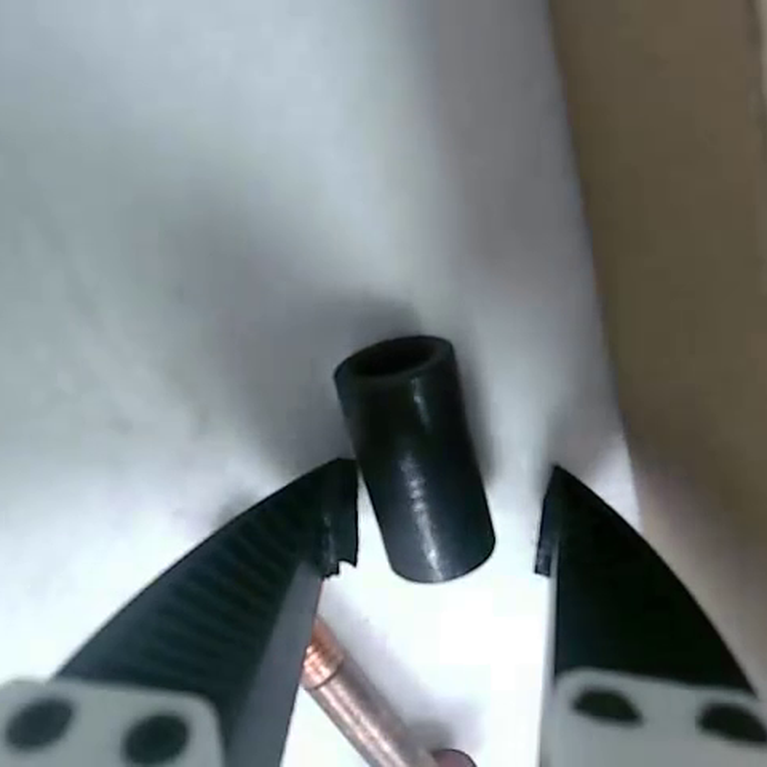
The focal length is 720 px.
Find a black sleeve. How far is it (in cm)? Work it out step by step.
Location: (417, 454)
Edge pixels: (388, 341), (448, 580)
Apparent size = √((448 - 388)² + (580 - 341)²) = 246 px
Physical size ≈ 4.2 cm
Distance from the camera = focal length · physical size / apparent size = 720 · 4.2 / 246 = 12.3 cm
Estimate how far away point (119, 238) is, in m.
0.110
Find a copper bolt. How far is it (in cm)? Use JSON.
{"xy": [357, 695], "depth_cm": 14.1}
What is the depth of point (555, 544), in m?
0.111
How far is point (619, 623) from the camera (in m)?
0.092
